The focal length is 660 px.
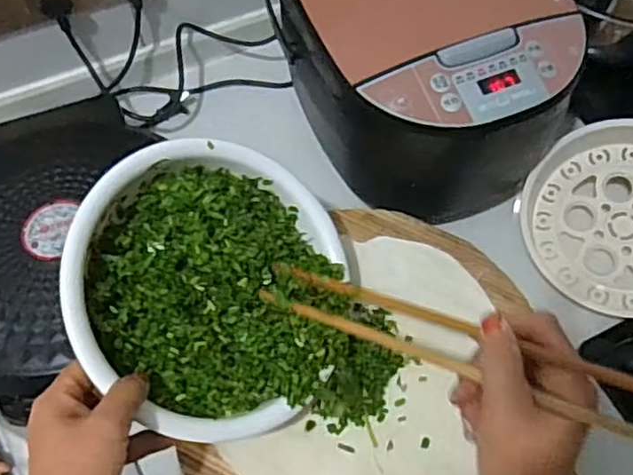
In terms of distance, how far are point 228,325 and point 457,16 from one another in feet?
1.508

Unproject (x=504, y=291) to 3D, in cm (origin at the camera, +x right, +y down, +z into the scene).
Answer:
(17.2, 4.8, 60.6)

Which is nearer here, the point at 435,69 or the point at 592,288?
the point at 435,69

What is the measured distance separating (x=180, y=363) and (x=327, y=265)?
13.8 centimetres

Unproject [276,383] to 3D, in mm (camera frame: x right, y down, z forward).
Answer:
(-30, 108, 506)

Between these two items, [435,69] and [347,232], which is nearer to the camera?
[435,69]

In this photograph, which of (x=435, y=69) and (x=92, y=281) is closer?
(x=92, y=281)

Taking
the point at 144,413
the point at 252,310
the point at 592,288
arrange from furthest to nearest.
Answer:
the point at 592,288
the point at 252,310
the point at 144,413

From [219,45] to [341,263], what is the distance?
463 millimetres

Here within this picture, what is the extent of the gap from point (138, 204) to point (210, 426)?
6.83 inches

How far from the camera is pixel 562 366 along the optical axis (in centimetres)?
35.9

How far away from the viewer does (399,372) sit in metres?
0.560

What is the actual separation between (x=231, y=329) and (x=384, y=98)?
0.769 ft

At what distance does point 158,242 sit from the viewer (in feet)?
1.659

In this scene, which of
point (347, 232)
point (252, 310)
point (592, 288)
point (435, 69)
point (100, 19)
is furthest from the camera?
point (100, 19)

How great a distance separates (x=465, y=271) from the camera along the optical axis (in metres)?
0.608

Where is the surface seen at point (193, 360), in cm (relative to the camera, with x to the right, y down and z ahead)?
(-9.0, 8.9, 49.6)

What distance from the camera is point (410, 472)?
52.7 cm

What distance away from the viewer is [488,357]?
368mm

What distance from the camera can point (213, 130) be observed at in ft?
2.837

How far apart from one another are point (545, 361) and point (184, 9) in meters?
0.665

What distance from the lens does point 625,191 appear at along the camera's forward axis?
73.2cm

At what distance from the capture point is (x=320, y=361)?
1.685 feet
